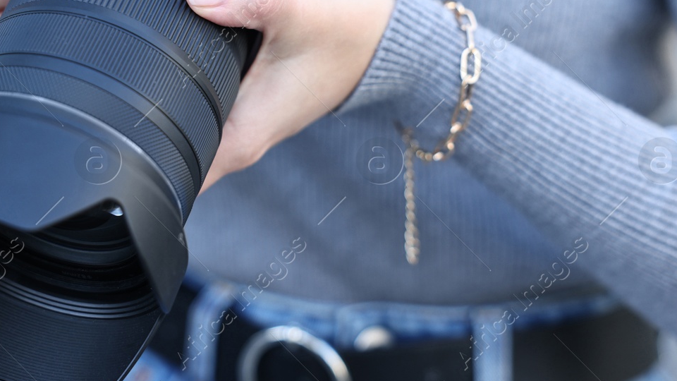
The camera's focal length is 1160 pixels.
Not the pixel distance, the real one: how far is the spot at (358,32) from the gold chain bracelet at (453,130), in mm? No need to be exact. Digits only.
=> 53
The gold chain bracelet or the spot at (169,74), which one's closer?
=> spot at (169,74)
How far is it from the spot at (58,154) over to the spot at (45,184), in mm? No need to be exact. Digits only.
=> 9
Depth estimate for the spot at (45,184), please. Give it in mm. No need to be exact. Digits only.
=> 275
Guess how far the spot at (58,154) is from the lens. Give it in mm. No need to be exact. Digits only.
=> 280
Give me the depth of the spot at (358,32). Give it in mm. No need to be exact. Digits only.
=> 352
